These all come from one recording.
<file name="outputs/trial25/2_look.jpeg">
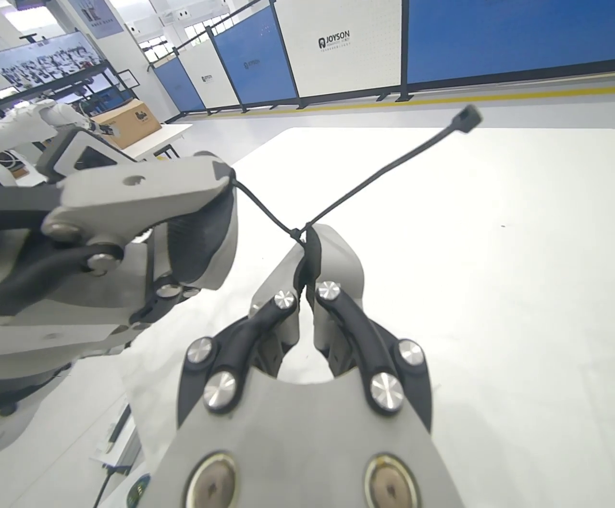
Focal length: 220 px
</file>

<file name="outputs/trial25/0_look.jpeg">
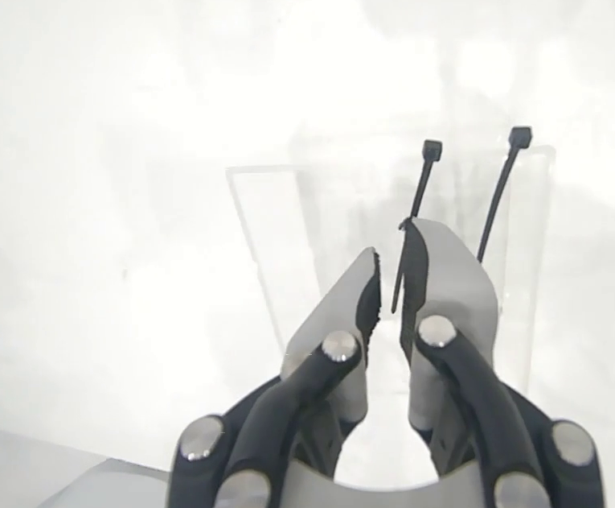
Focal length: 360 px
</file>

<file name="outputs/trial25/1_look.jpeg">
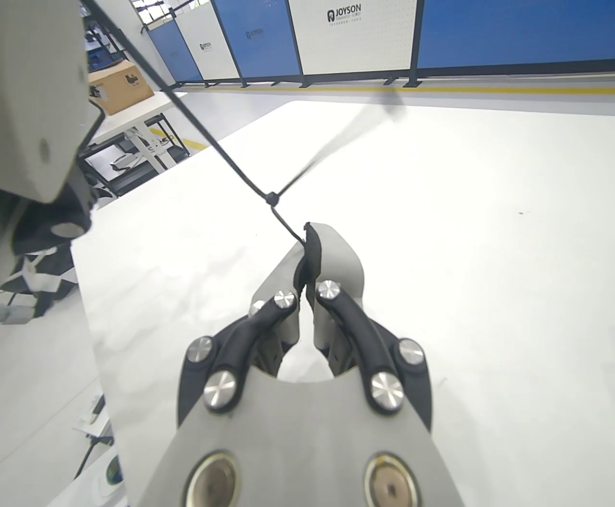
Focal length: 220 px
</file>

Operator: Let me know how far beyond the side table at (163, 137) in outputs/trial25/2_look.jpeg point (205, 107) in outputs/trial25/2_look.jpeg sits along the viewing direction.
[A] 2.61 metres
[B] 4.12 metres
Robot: A
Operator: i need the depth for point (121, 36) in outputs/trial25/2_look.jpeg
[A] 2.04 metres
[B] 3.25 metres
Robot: B
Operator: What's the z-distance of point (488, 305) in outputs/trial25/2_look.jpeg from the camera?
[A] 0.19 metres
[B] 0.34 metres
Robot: A
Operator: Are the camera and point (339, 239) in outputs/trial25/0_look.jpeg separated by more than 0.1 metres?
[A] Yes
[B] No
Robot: A
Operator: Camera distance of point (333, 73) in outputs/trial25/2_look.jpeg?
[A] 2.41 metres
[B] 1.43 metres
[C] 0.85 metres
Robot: A
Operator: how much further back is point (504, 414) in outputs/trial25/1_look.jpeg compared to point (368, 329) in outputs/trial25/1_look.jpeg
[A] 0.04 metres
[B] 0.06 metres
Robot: B
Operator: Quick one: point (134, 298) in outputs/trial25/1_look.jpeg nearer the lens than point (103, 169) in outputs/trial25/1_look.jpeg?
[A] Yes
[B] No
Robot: A
